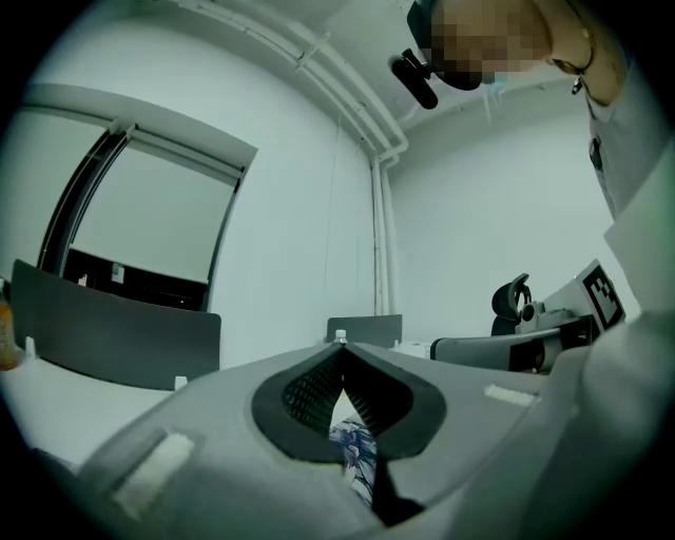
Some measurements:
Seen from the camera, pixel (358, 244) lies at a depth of 1171 millimeters.
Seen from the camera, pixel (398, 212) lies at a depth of 1587 millimeters.
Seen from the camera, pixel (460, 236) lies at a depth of 1150 millimeters.
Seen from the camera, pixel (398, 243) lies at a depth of 1504 millimeters.
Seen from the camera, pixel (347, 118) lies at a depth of 1268 millimeters.
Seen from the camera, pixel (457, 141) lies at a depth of 1283 millimeters.
